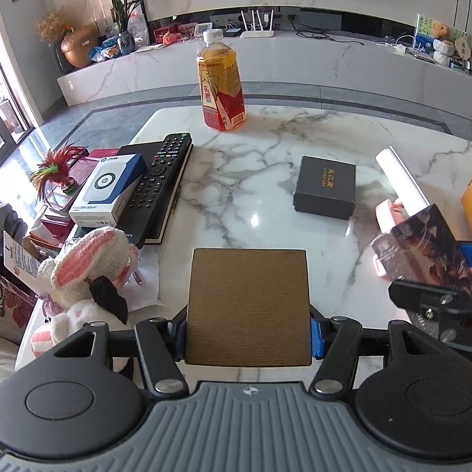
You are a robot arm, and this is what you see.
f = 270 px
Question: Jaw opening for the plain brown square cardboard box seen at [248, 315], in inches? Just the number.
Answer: 2.1

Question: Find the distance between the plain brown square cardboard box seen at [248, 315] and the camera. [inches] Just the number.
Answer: 4.6

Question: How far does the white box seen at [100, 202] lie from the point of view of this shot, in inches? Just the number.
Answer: 12.0

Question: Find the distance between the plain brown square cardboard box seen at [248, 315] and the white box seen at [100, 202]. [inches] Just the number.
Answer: 11.0

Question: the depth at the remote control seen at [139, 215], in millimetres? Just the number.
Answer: 311

